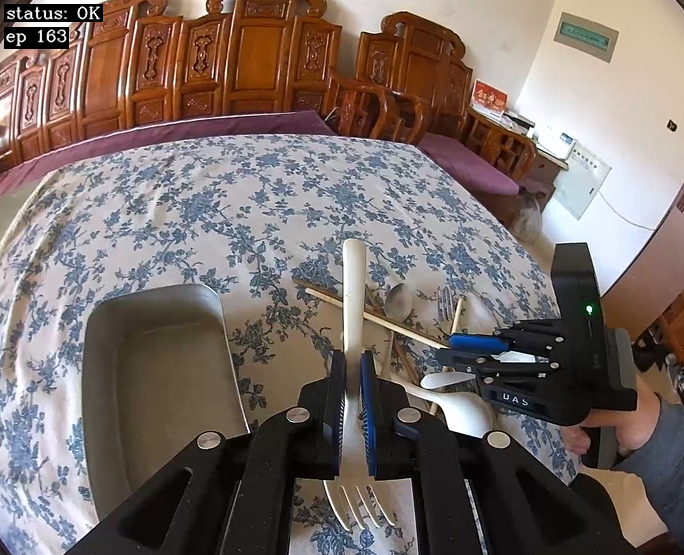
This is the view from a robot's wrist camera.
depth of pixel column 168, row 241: 31.1 centimetres
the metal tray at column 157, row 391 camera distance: 19.2 centimetres
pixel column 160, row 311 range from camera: 21.6 centimetres
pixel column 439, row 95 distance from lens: 127.8 centimetres
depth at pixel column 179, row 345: 22.5 centimetres
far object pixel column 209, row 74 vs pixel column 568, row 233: Pixel column 568, row 233
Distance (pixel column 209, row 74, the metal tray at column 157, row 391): 124.2 centimetres
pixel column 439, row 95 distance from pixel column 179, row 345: 163.8 centimetres
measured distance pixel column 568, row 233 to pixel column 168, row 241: 197.4 centimetres
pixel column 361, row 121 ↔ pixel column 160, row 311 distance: 89.6 centimetres
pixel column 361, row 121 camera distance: 87.6 centimetres
